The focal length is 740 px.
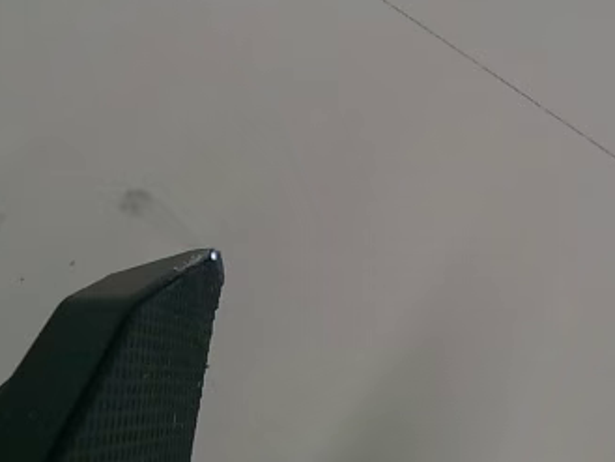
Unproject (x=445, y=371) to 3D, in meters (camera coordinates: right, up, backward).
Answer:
(0.035, -0.036, -0.187)

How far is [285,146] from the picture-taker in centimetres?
21.7

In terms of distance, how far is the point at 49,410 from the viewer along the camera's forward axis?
6.6cm

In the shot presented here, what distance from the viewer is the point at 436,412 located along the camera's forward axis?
0.180 metres

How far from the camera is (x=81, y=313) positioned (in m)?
0.079

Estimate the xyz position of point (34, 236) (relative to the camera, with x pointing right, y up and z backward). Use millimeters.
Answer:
(-61, -1, -176)

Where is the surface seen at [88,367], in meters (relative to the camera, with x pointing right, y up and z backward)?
(-0.020, -0.012, -0.070)

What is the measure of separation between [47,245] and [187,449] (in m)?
0.097

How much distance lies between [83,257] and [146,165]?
0.107ft

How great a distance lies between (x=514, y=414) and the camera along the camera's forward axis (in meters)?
0.186

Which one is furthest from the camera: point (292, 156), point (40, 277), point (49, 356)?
point (292, 156)

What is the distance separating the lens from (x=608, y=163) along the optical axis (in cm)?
26.5

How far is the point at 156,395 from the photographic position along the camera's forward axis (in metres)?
0.081

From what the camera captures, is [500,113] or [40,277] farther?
[500,113]

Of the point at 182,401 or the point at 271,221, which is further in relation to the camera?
the point at 271,221

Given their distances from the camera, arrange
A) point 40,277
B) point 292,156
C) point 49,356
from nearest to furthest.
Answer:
point 49,356 < point 40,277 < point 292,156

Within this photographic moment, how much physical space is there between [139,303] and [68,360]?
0.010 m

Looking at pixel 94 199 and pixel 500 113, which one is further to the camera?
pixel 500 113

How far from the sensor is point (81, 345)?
74 millimetres

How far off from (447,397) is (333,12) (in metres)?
0.149

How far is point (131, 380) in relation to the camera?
0.247ft

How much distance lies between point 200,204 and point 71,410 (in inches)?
5.19

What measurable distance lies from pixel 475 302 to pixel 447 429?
0.132 feet
